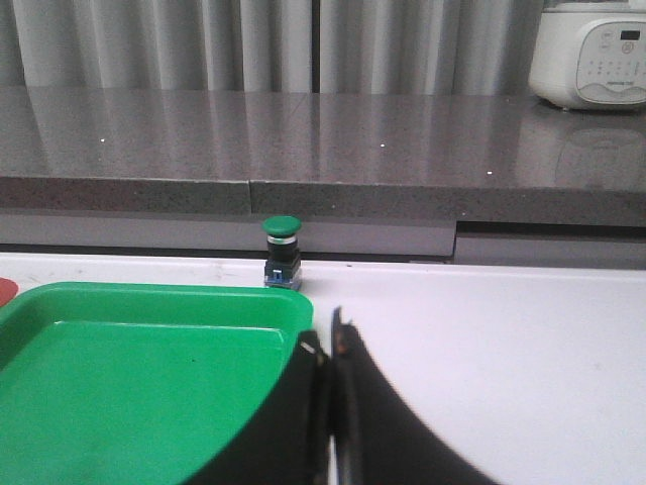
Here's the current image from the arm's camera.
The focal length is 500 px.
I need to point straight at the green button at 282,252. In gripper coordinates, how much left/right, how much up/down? 42 millimeters to the left and 116 millimeters down
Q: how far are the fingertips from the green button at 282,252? approx. 363 millimeters
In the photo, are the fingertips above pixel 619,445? yes
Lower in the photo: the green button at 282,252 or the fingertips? the fingertips
